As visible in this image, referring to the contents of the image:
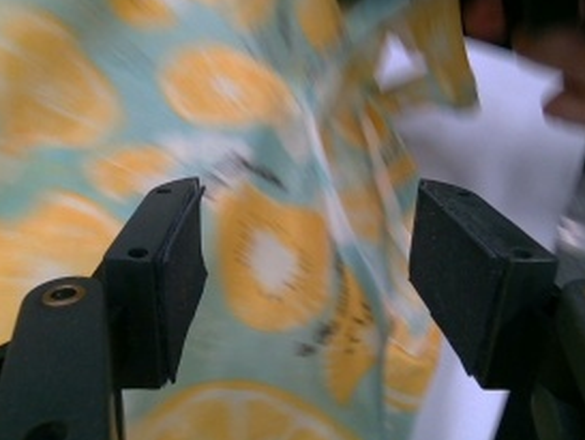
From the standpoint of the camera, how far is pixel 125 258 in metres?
0.071

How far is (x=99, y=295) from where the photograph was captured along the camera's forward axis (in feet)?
0.222

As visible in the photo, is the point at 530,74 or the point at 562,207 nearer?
the point at 562,207

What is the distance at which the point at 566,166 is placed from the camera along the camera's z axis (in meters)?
0.279

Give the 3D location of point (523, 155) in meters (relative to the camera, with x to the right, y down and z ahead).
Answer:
(0.138, -0.039, 0.282)

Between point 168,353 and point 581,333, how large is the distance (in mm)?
63

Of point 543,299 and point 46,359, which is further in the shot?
point 543,299

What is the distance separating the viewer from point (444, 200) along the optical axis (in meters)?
0.099

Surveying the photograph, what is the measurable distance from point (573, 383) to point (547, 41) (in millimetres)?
147

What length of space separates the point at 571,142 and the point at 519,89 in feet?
0.185

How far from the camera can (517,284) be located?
0.078m

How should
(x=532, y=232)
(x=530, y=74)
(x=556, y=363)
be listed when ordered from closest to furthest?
(x=556, y=363)
(x=532, y=232)
(x=530, y=74)

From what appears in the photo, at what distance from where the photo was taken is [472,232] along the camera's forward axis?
0.087 m

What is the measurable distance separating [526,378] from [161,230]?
0.069m

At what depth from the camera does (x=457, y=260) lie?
91 mm

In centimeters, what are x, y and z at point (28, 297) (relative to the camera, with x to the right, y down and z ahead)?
(-3.9, 1.1, 6.7)

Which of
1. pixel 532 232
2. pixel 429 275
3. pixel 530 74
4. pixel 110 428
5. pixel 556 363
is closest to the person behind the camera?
pixel 110 428

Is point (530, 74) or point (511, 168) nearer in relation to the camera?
point (511, 168)

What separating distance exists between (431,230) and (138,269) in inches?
2.43

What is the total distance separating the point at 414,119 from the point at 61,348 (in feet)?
0.889

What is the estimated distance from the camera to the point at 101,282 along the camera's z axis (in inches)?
2.83

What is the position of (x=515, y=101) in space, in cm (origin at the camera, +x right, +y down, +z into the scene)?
(15.0, -8.0, 31.6)

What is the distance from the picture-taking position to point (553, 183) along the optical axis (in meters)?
0.269
